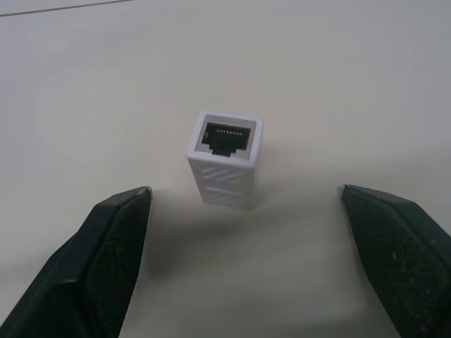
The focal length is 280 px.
<question>The white coupler at 225,158 — depth? Answer in cm.</question>
<answer>7.7</answer>
<question>Hey, how wide's the white coupler at 225,158? Answer in cm.</question>
<answer>1.9</answer>
